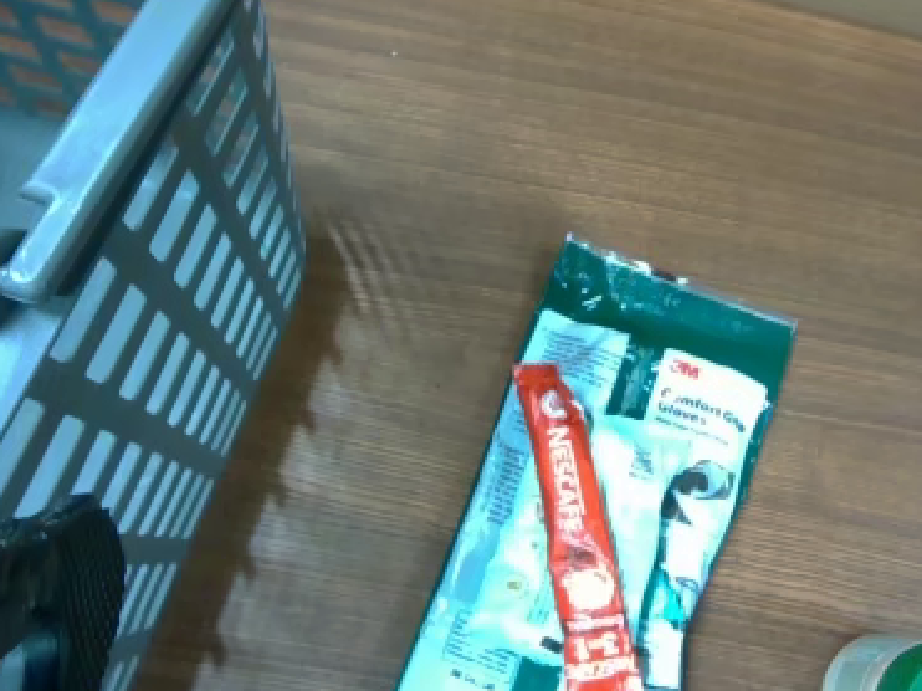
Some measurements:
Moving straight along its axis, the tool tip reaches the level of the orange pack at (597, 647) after 16.5 centimetres.
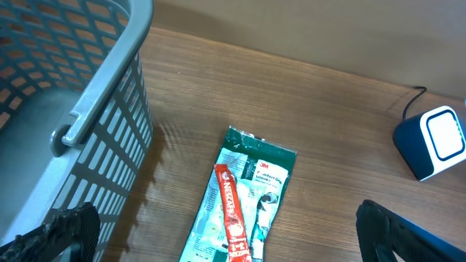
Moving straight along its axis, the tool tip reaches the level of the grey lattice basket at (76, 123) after 6.6 centimetres.
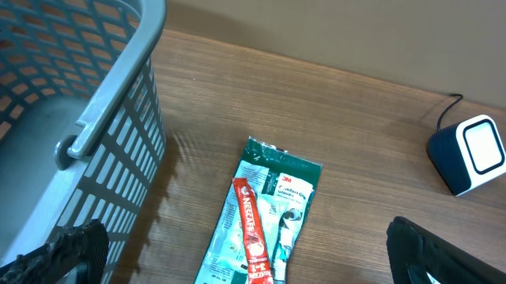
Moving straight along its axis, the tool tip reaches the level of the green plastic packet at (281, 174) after 29.5 centimetres.
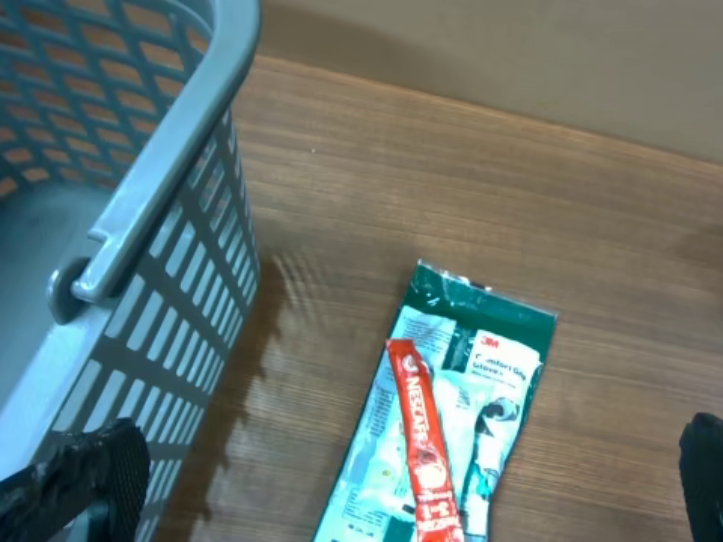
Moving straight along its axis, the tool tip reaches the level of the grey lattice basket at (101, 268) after 6.2 centimetres.
